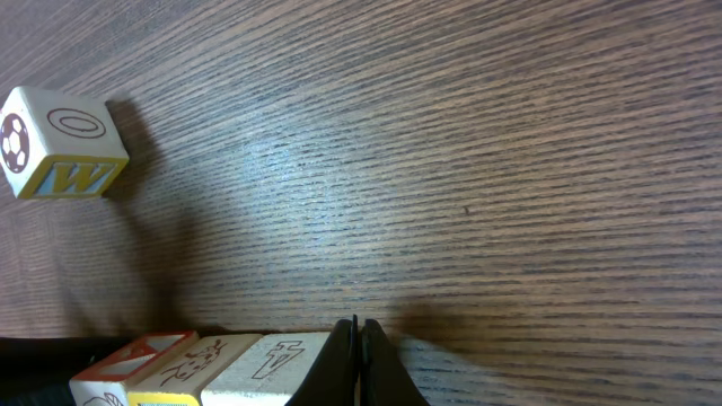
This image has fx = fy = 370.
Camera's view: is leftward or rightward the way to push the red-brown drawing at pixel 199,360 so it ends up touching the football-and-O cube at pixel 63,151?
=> leftward
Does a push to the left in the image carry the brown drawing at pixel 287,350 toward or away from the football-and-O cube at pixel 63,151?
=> toward
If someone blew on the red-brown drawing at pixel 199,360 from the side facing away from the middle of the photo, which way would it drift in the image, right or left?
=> right
